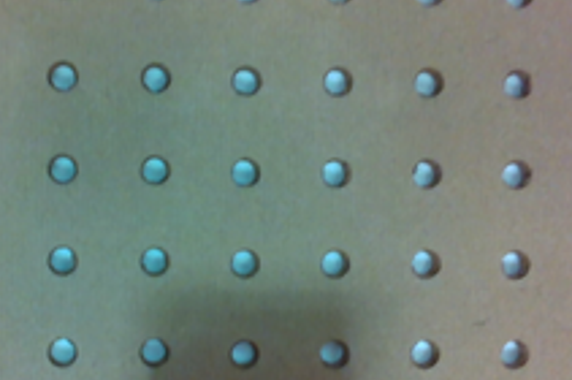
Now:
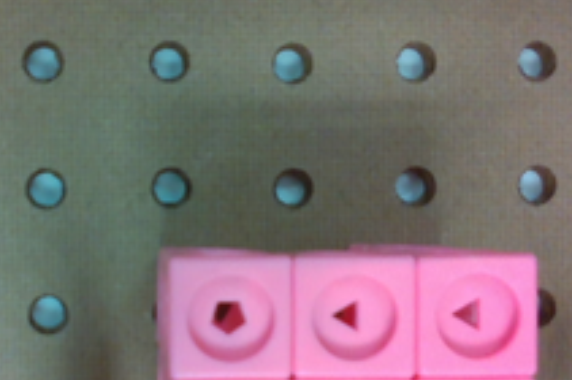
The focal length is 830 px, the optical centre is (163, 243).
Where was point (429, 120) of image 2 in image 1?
[345, 306]
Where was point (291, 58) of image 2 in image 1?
[245, 257]
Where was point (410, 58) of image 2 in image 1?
[332, 258]
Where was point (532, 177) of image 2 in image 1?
[423, 347]
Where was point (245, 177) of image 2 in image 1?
[209, 346]
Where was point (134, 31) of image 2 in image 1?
[129, 239]
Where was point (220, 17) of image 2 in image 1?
[193, 230]
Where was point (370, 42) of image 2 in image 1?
[301, 248]
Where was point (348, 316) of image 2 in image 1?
out of view
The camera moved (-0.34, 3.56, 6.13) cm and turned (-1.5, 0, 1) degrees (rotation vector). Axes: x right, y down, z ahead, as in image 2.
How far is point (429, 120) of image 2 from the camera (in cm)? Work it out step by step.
Match in image 1: (345, 306)
Lens distortion: small
With the camera's turn undone = (345, 306) rotated by (1.5, 0, -1) degrees = (346, 281)
Shift in y = 281 - 120 = 161 px
Pixels from centre = 281 - 243 = 38 px
Depth = (focal length × move down - pixels from centre × move ahead) / shift = (830 × 3.56 - 38 × 6.13) / 161 = (2954.8 - 232.94) / 161 = 2721.86 / 161 = 16.9 cm
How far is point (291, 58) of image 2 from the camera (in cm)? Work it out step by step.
Match in image 1: (245, 257)
Lens distortion: small
With the camera's turn undone = (245, 257) rotated by (1.5, 0, -1) degrees = (245, 234)
Shift in y = 234 - 58 = 176 px
Pixels from centre = 234 - 243 = -9 px
Depth = (focal length × move down - pixels from centre × move ahead) / shift = (830 × 3.56 - (-9) × 6.13) / 176 = (2954.8 - (-55.17)) / 176 = 3009.97 / 176 = 17.1 cm
